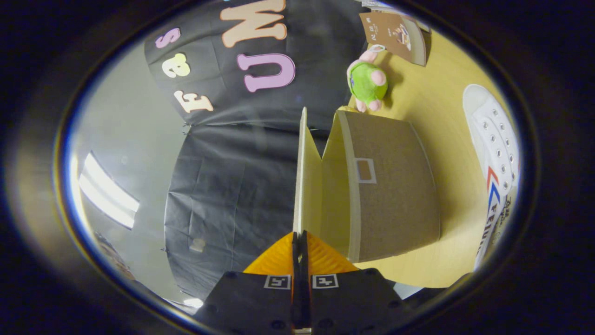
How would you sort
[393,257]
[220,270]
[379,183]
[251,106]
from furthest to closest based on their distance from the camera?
[251,106]
[220,270]
[393,257]
[379,183]

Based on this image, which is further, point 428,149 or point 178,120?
point 178,120

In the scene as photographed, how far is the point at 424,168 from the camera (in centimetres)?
19.1

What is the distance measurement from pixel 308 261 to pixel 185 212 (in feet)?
3.686

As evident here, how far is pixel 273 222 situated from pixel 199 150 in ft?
2.910

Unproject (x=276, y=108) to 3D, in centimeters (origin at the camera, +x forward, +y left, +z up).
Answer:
(93.1, 16.4, 50.3)

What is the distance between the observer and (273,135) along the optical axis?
1033 millimetres

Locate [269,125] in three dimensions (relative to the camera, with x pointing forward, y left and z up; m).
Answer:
(1.059, 0.228, 0.402)

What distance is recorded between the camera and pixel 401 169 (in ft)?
0.609

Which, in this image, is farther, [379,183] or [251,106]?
[251,106]

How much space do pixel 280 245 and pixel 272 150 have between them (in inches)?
36.28

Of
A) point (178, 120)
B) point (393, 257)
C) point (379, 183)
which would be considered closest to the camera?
point (379, 183)

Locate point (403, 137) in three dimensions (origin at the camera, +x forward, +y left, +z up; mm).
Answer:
(219, -181, 73)

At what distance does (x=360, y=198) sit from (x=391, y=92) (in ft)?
1.159

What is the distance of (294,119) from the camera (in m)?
1.004

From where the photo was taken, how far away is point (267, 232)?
0.769 m

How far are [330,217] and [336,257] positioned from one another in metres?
0.256

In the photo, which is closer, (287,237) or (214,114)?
(287,237)

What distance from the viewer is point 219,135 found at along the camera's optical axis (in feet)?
3.532

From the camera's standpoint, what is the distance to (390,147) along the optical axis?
204 millimetres

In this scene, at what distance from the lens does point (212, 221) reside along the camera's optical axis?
2.613 ft

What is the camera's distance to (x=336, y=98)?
775 millimetres

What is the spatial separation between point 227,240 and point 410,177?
93.6 cm
